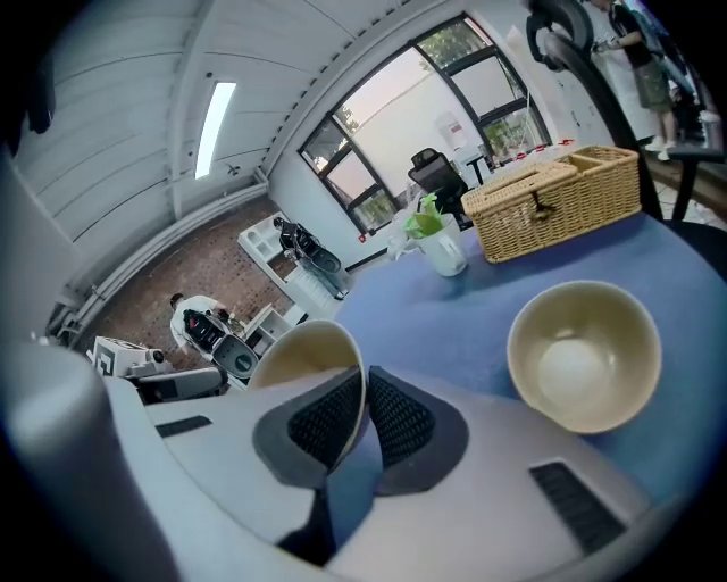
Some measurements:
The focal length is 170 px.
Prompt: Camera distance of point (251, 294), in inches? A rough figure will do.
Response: 104 inches

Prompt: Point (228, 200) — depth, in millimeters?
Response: 2313 millimeters

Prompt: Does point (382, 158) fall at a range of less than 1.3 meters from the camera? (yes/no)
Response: no

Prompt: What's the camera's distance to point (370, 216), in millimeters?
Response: 3212 millimeters

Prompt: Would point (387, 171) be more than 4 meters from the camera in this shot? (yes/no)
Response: no

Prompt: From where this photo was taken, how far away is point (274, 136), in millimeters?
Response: 2247 millimeters

